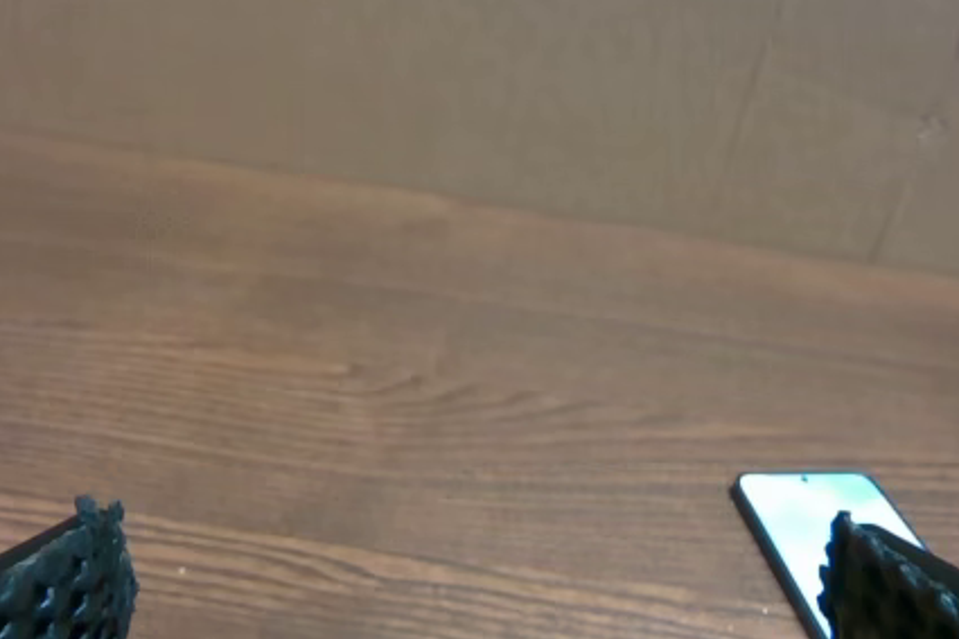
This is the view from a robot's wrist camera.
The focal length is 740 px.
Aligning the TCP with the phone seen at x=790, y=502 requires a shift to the right.
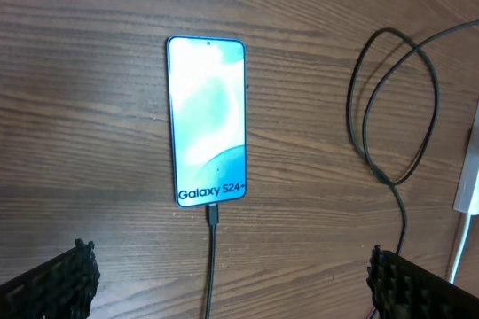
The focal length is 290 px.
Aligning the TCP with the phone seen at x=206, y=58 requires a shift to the left.
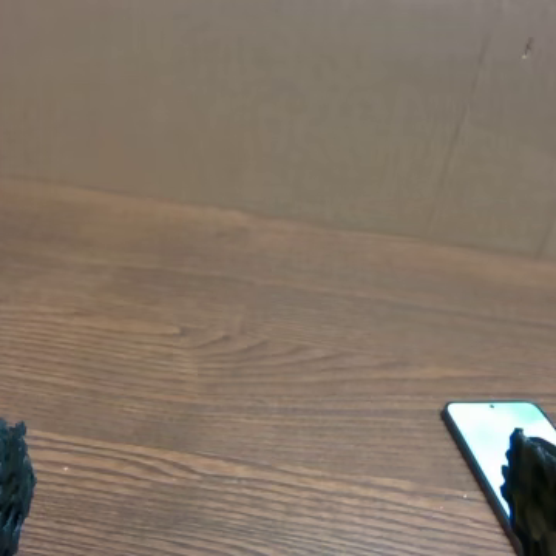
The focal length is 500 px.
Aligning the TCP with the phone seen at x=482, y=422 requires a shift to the right.
